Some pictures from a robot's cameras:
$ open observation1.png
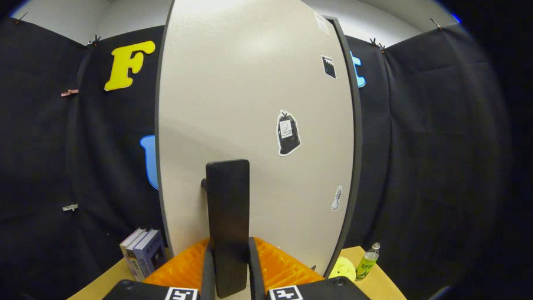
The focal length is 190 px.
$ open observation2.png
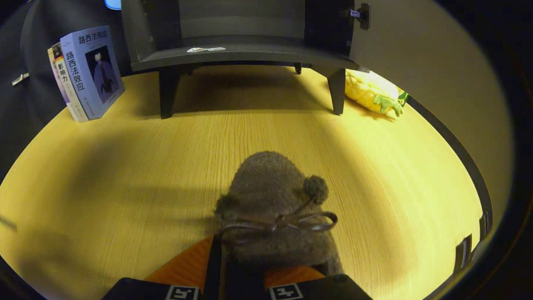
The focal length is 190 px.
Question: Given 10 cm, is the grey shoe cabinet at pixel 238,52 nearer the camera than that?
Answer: no

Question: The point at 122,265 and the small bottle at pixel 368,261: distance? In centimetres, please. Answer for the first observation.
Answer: 98.2

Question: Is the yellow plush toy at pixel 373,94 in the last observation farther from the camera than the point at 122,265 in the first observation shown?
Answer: no

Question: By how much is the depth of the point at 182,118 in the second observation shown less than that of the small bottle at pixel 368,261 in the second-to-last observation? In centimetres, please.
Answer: 20.8

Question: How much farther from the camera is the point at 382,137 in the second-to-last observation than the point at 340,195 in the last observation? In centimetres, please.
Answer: 77.4

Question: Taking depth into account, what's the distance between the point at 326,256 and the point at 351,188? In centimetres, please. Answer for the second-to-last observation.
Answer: 18.0

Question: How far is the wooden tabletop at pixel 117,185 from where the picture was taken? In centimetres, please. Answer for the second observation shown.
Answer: 18.4

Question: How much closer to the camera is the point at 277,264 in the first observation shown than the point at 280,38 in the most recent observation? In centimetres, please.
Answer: 35.2

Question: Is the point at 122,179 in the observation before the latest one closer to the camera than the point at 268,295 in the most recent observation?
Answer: no

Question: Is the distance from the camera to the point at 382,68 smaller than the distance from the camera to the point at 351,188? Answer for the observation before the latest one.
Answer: no

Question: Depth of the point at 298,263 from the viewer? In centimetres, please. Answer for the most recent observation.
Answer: 9.2

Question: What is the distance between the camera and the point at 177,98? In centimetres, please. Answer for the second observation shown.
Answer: 36.6

